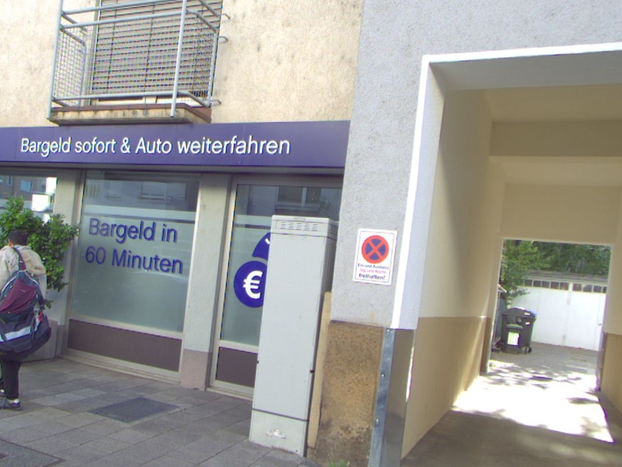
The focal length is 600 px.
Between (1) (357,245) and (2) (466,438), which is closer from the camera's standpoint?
(1) (357,245)

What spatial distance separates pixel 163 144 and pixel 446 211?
308cm

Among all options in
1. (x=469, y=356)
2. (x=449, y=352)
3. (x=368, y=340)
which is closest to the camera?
(x=368, y=340)

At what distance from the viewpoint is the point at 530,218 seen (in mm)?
14305

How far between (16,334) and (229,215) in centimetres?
286

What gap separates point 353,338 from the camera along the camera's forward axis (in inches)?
185

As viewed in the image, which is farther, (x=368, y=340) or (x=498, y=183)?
(x=498, y=183)

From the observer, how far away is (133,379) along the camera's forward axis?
6.89 metres

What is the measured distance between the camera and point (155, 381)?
22.5ft

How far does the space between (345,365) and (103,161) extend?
393 centimetres

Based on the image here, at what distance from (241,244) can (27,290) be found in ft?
8.86

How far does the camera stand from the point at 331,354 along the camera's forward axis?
187 inches

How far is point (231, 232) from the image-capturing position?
22.5 ft

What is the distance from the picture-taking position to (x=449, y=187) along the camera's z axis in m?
6.36

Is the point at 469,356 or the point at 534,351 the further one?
the point at 534,351

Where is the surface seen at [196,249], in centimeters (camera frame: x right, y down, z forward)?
(-133, 17, 688)

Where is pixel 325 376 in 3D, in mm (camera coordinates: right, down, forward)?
(111, 1094, 4769)

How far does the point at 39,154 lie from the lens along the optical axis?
7271 millimetres

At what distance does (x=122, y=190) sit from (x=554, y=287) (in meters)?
25.0

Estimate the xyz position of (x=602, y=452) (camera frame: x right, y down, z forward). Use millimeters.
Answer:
(3126, 2308, 6905)

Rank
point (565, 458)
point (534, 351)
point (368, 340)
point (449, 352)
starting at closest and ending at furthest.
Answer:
point (368, 340), point (565, 458), point (449, 352), point (534, 351)

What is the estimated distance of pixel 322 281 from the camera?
492cm

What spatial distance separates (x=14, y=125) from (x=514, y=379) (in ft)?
36.7
